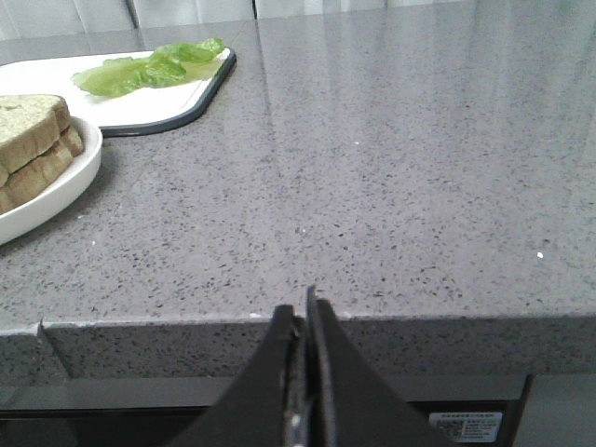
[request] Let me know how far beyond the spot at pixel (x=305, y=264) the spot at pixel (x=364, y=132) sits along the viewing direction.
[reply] About 11.9 centimetres.
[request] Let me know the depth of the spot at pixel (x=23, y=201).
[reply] I'd say 27.3 centimetres.
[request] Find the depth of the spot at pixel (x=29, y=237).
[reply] It's about 26.0 centimetres away.
